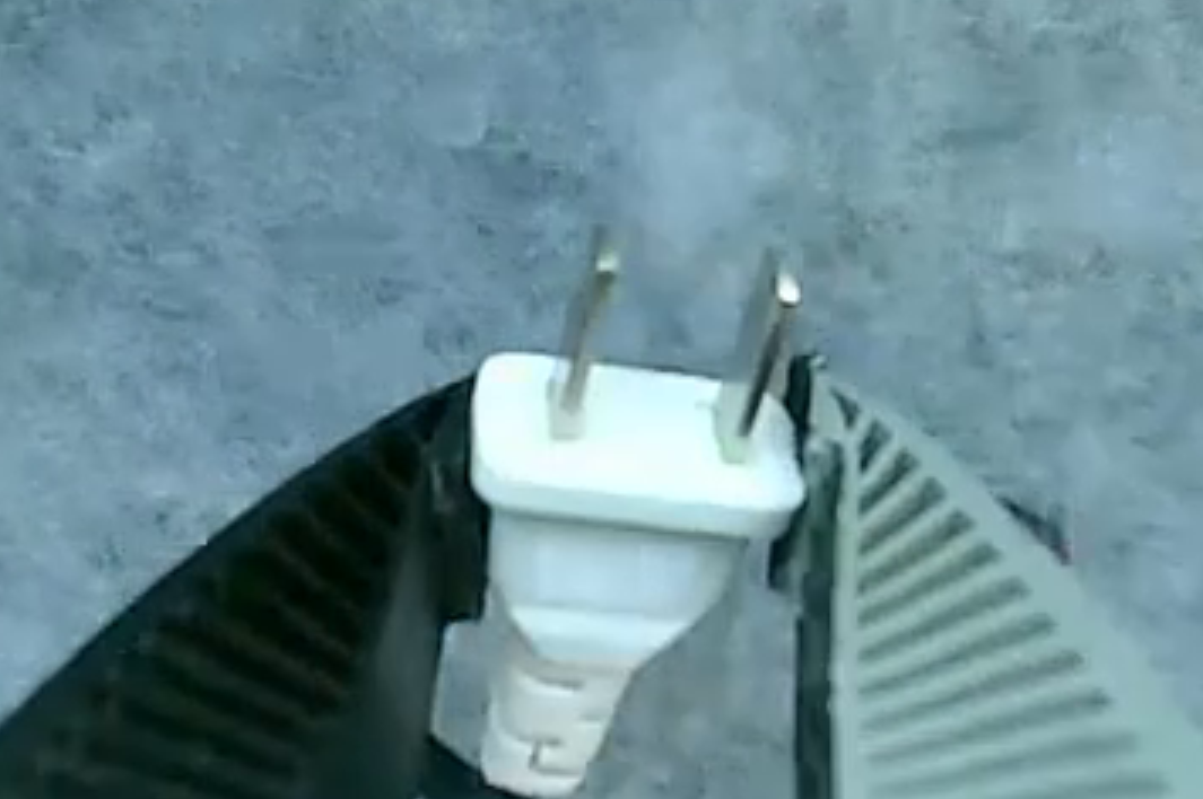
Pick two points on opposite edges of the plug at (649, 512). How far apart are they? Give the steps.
True size ≈ 2.3 cm
Edges: (493, 516), (795, 510)
Apparent size = √((795 − 493)² + (516 − 510)²) = 302 px
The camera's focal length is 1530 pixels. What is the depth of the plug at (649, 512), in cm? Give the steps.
Distance from the camera = focal length × true size ÷ apparent size = 1530 × 2.3 ÷ 302 = 11.7 cm
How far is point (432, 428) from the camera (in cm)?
12.2
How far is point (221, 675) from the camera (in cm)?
9.4
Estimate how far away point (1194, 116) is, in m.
0.148
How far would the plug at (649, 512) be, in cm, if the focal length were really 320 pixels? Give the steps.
Distance from the camera = focal length × true size ÷ apparent size = 320 × 2.3 ÷ 302 = 2.4 cm
